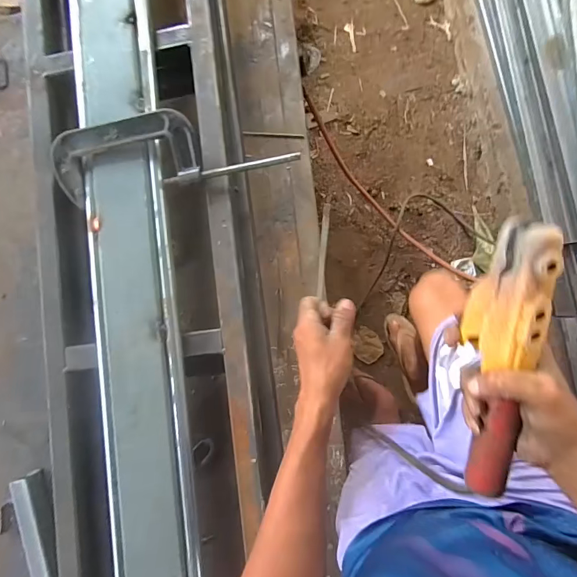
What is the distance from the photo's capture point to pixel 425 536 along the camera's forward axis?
0.410 m

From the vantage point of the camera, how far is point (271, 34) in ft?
2.459

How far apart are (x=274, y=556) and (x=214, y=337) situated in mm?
306

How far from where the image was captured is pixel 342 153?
4.835ft

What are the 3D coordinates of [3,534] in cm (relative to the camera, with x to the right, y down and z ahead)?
(-57.3, 49.3, 74.6)

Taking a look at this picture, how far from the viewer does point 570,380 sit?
1133 millimetres

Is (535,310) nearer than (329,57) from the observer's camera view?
Yes

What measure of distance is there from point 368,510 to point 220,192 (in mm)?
548

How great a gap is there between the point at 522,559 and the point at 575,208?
36.49 inches

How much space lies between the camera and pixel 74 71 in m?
0.627

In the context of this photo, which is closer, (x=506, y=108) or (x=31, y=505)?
(x=31, y=505)

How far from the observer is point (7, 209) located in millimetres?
810

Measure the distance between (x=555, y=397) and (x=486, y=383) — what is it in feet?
0.147

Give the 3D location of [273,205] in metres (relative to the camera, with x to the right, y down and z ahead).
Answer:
(-0.031, -0.163, 0.731)

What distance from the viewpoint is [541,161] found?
109.3cm

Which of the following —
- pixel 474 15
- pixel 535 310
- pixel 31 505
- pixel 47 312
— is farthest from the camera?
pixel 474 15

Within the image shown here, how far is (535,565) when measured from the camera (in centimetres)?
38.2

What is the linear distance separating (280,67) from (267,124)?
0.116 metres

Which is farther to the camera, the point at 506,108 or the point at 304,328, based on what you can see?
the point at 506,108

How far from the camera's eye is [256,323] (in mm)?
618

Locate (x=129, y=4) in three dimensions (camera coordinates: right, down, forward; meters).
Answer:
(-0.268, -0.479, 0.618)

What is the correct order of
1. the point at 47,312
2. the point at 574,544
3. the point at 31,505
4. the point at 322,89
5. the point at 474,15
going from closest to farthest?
the point at 574,544 → the point at 47,312 → the point at 31,505 → the point at 474,15 → the point at 322,89

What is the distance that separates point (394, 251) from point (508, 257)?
3.728 feet
